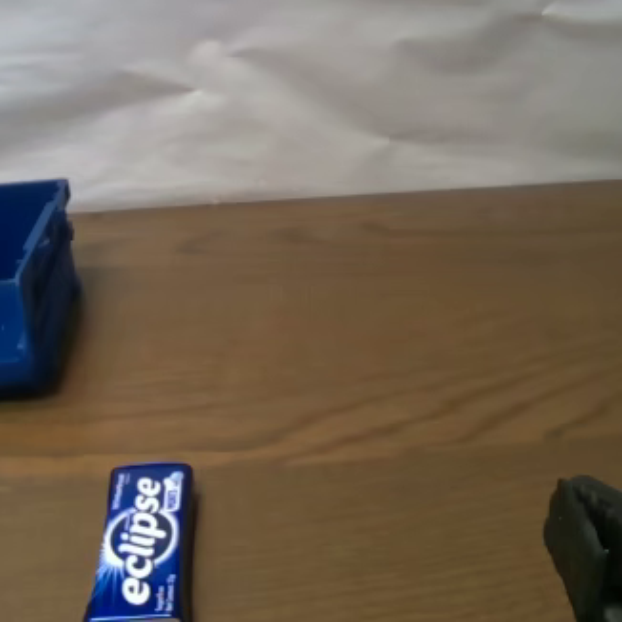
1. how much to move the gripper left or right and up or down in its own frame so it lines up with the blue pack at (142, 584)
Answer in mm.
It's 50 mm left and 148 mm down in the gripper's frame.
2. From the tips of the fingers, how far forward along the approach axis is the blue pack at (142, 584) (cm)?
About 8.7 cm, forward only.
